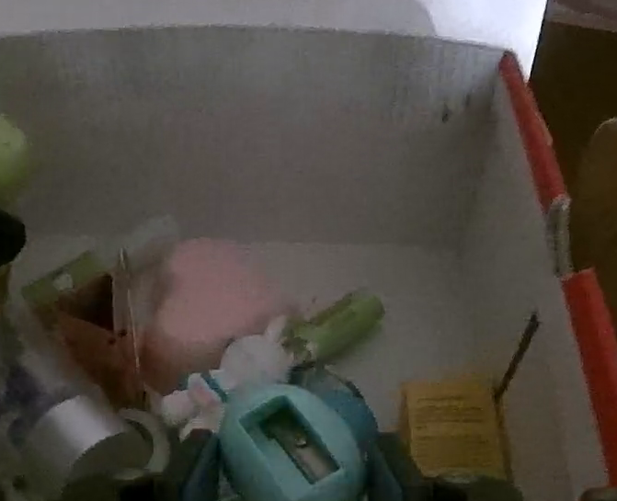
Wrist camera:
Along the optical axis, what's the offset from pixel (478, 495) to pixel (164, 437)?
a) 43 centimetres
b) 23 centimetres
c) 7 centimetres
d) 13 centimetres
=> d
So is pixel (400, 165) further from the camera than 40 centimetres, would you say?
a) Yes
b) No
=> b
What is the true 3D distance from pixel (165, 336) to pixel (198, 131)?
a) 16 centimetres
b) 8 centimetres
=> b
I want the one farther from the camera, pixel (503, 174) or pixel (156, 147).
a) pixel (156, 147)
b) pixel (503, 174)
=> a
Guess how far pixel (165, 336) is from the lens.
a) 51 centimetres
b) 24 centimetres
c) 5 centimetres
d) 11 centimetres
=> b
